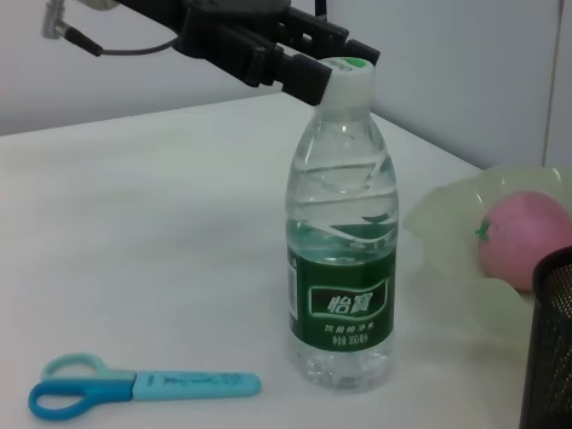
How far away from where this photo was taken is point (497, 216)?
48.4 centimetres

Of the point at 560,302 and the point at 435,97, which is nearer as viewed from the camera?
the point at 560,302

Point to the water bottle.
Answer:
(344, 245)

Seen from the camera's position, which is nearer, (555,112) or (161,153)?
(555,112)

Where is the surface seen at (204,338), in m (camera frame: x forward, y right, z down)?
(0.459, -0.051, 0.077)

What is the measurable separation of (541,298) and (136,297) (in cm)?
29.0

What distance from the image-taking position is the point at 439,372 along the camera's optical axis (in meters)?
0.42

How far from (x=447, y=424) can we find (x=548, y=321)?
0.361 feet

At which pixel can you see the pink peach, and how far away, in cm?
(526, 239), 46.8 cm

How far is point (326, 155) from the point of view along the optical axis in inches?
14.08

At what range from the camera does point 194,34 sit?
35.5 cm

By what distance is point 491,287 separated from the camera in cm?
41.0

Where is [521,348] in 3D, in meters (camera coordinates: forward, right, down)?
(0.442, 0.141, 0.080)

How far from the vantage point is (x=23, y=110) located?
2.726 ft

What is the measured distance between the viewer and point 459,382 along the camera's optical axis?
1.361ft

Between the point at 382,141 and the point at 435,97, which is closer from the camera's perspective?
the point at 382,141

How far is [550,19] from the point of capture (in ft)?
1.87

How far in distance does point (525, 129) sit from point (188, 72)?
424mm

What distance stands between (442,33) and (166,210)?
0.31 metres
